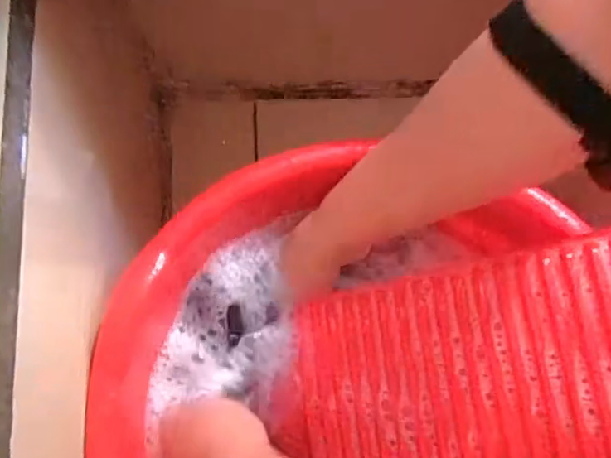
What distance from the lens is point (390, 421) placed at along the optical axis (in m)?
0.396

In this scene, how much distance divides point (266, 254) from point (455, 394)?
172 millimetres

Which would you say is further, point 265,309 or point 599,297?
point 265,309

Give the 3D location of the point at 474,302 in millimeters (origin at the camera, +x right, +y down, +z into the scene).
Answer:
(111, 50, 397)

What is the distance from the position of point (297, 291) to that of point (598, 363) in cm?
20.7

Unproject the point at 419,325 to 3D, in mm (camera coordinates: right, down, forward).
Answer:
(78, 68, 409)

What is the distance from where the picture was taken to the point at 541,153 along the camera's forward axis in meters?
0.323

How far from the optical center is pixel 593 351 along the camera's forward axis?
0.356 metres

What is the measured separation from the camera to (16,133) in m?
0.333

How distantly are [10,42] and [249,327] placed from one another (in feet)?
0.826

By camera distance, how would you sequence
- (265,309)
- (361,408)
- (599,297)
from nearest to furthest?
(599,297)
(361,408)
(265,309)

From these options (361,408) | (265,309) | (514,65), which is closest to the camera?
(514,65)

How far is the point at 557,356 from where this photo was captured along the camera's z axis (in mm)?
363

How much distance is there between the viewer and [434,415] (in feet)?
1.266

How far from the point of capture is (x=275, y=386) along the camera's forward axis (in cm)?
45.1

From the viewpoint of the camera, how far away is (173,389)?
0.426 metres

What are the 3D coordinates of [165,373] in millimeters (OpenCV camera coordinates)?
(-108, 111, 431)

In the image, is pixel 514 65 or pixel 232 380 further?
pixel 232 380

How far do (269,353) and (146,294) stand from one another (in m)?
0.109

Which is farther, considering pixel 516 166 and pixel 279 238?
pixel 279 238

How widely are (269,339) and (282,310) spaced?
0.025 m

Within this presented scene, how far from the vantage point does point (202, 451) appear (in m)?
0.373

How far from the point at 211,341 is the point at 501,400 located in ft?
0.686
